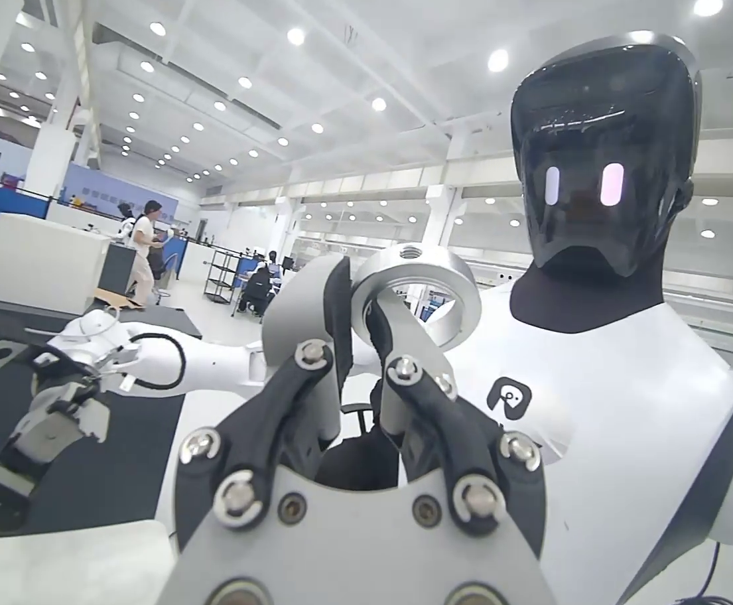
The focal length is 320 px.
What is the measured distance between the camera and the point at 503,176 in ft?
18.81

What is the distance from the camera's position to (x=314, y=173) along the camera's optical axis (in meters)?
7.98

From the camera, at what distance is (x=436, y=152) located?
6.61 m

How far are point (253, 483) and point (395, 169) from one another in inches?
309.49

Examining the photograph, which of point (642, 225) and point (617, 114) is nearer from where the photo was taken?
point (617, 114)

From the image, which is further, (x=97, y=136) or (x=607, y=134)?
(x=97, y=136)

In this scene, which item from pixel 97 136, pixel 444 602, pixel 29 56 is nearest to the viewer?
pixel 444 602

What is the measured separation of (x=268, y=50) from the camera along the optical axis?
5.01 meters

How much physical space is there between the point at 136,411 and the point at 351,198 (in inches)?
289.24

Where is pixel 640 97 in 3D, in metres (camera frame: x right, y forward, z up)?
(0.223, 0.236, 0.165)

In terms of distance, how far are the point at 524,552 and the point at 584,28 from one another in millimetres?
5443

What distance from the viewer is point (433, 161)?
6822mm

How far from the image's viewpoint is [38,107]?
5551 mm

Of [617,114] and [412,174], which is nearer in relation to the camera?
[617,114]

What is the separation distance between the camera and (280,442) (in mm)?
71

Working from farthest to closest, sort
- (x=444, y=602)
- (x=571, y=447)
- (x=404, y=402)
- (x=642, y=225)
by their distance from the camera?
(x=642, y=225), (x=571, y=447), (x=404, y=402), (x=444, y=602)

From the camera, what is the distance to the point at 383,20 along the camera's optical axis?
400.1cm

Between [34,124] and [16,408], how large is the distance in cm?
815.0

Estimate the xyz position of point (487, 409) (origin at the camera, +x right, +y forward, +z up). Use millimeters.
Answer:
(100, 266, -89)

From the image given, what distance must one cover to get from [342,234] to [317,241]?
69.2 centimetres

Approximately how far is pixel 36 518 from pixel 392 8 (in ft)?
18.25

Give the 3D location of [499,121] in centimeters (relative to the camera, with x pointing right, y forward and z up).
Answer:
(227.5, 521.2, 307.6)

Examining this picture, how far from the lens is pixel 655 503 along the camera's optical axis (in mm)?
207
